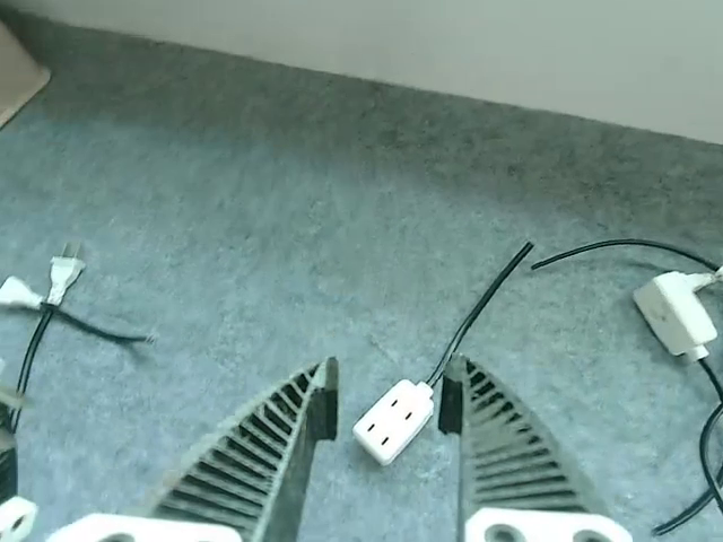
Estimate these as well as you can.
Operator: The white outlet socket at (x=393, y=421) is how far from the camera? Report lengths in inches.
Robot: Roughly 12.9 inches.
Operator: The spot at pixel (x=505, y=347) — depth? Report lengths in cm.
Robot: Roughly 35.4 centimetres.
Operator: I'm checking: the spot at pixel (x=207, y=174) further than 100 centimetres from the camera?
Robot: No.
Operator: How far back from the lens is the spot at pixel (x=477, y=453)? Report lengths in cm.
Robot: Roughly 9.3 centimetres.
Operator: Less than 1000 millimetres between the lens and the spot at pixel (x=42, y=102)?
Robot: Yes.
